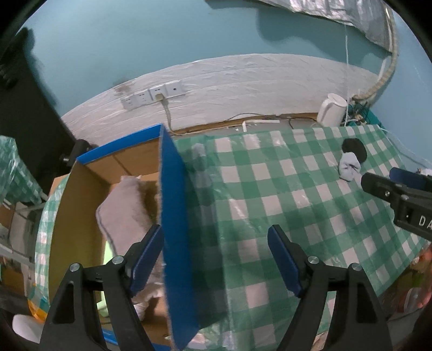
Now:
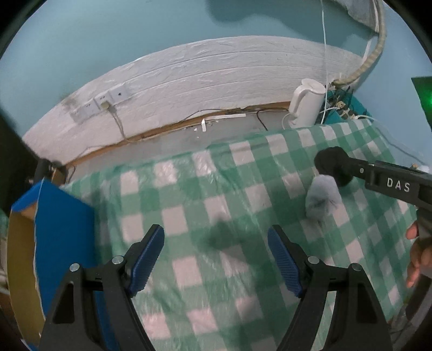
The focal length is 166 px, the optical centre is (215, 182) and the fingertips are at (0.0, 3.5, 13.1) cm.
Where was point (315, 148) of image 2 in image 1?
[342, 138]
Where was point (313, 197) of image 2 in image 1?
[344, 163]
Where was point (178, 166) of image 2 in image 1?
[260, 138]
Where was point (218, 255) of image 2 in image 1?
[291, 194]
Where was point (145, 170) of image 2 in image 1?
[236, 138]
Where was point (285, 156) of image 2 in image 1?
[324, 141]
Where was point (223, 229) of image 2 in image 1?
[293, 179]
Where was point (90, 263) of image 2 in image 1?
[185, 202]
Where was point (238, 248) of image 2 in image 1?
[303, 191]
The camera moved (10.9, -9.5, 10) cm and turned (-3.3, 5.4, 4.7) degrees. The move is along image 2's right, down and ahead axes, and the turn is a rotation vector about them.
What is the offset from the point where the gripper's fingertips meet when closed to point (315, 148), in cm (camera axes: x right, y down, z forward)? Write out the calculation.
Match in image 1: (342, 138)
Lens distortion: too large to triangulate
Depth by eye ≈ 24.1 cm
Right of the camera ≈ 17.1 cm
Down from the camera ≈ -5.7 cm
From the fingertips = (right, down, depth) - fingertips = (17.1, -5.7, 24.1) - (0.0, 3.5, 13.1) = (17.1, -9.2, 11.0) cm
Between the fingers? no
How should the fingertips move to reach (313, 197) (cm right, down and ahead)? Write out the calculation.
Match in image 1: (344, 163)
Lens distortion: too large to triangulate
Depth by eye ≈ 18.8 cm
Right of the camera ≈ 12.8 cm
Down from the camera ≈ 2.0 cm
From the fingertips = (right, down, depth) - fingertips = (12.8, 2.0, 18.8) - (0.0, 3.5, 13.1) = (12.8, -1.5, 5.7) cm
Between the fingers? no
